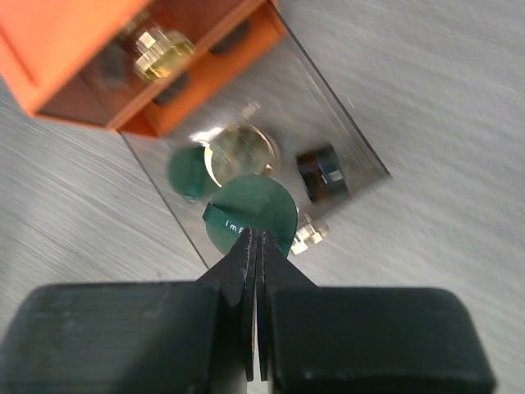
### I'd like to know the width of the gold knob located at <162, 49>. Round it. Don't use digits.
Four centimetres

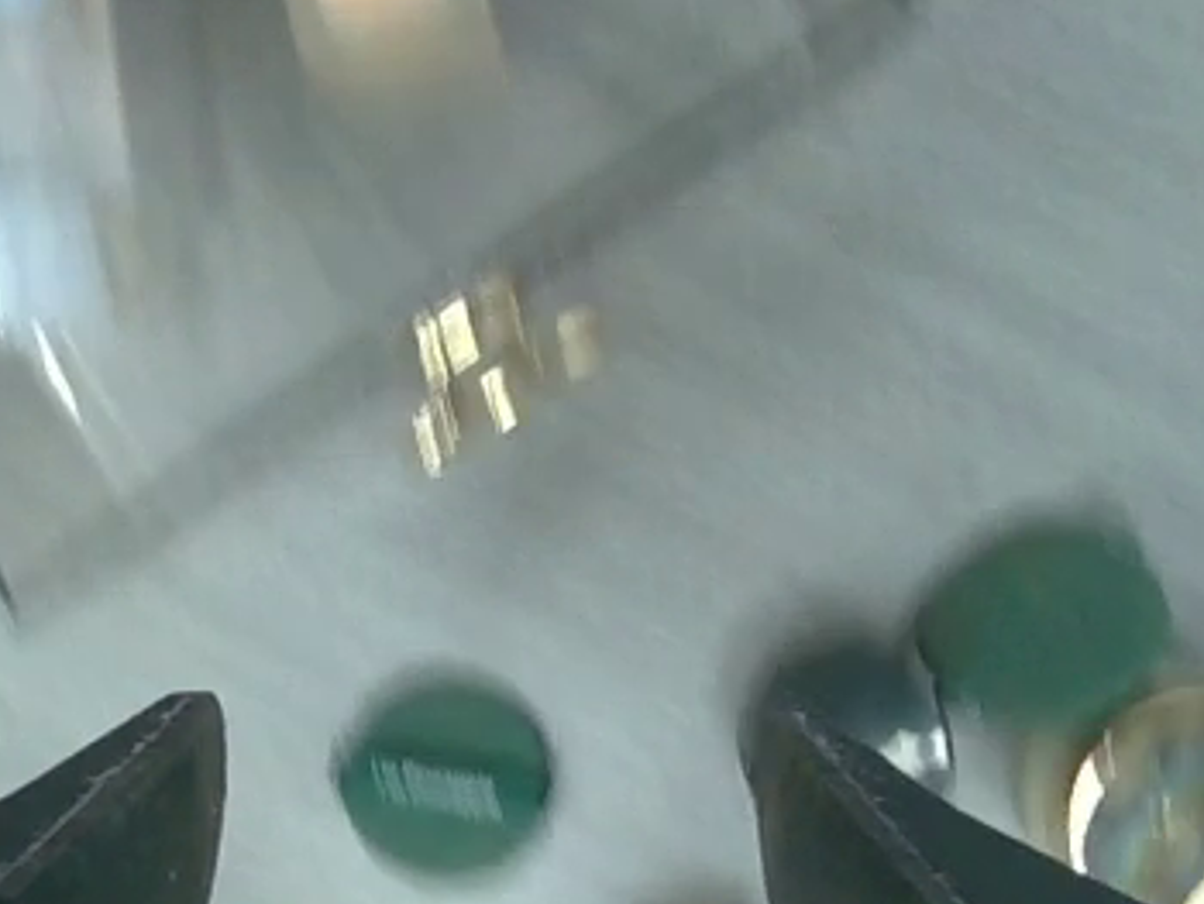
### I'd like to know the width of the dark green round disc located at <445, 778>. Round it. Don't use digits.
Five centimetres

